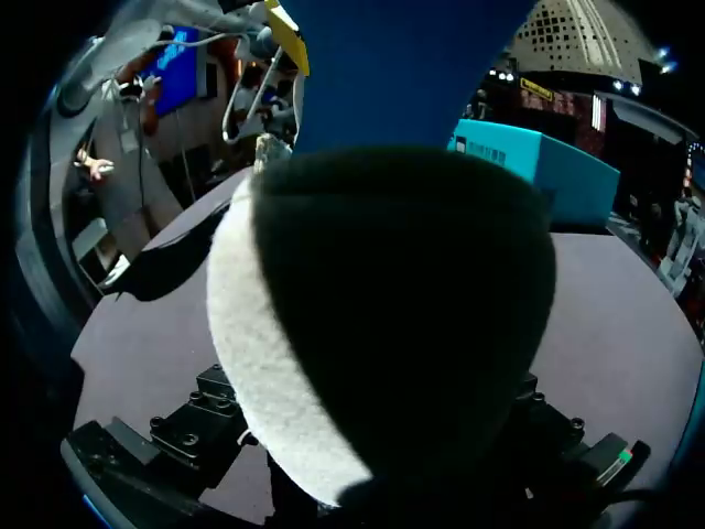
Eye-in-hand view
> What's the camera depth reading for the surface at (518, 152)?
I'd estimate 26.8 centimetres.
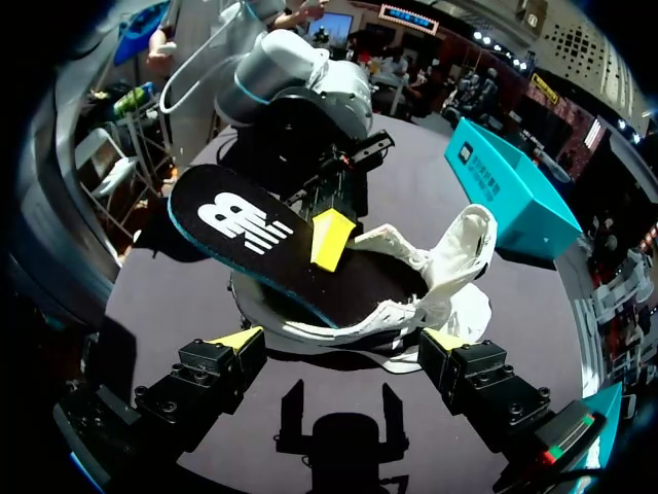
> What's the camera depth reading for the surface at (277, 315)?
I'd estimate 14.6 centimetres.
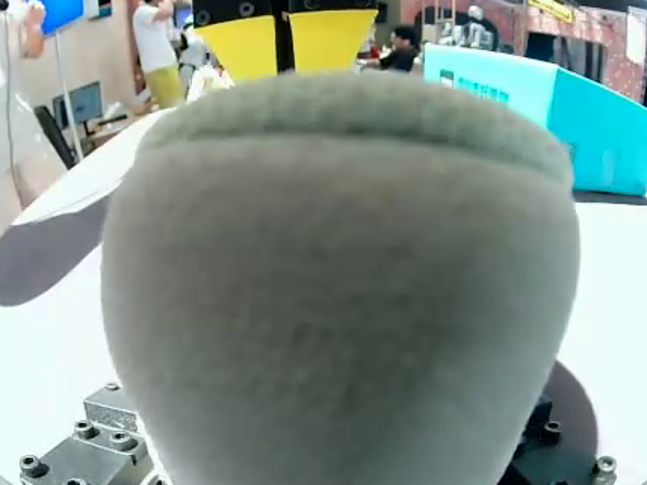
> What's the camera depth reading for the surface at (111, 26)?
I'd estimate 254.9 centimetres.
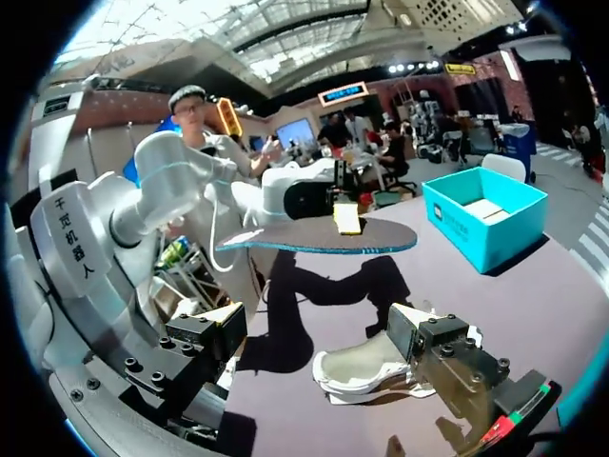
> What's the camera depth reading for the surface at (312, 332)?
I'd estimate 44.4 centimetres.
